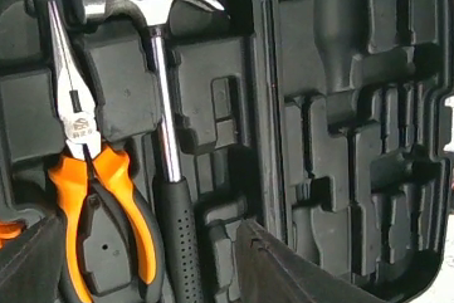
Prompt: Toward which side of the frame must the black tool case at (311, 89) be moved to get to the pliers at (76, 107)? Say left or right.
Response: Left

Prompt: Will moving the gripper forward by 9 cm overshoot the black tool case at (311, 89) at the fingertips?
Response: No

